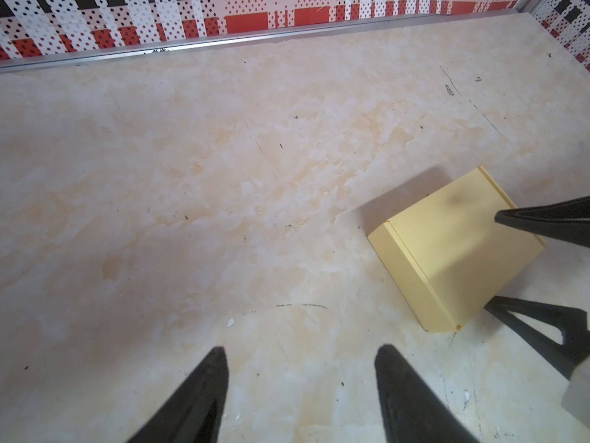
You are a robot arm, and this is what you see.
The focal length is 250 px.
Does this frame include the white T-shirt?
No.
If I'm looking through this camera, how far away is the point at (x=36, y=55) in metres? A rough figure will do.
0.31
Estimate depth: the point at (x=205, y=146). Measure in metres. A rough figure will do.
0.28
Can the camera see the box right now?
Yes.
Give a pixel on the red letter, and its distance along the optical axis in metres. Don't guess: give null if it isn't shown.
null
